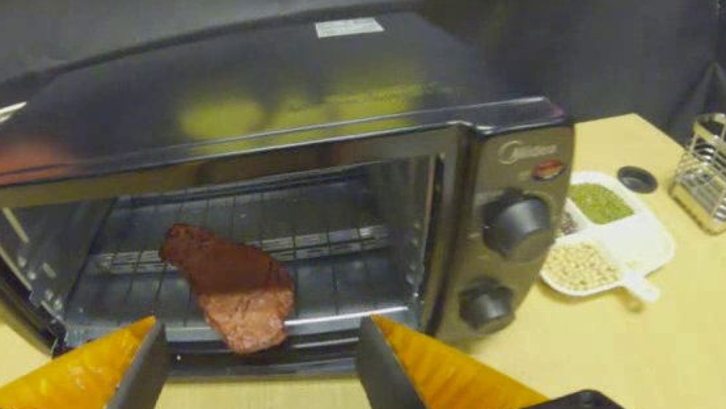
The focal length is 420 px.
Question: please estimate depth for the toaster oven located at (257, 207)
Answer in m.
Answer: Around 0.354 metres.

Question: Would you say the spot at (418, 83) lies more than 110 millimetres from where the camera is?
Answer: Yes.

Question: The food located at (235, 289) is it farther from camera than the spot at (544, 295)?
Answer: No.

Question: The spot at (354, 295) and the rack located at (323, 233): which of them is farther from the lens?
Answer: It would be the rack located at (323, 233).

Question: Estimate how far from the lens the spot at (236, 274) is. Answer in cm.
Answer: Maybe 25.5 centimetres.

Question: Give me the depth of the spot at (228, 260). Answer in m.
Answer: 0.263 metres or so.

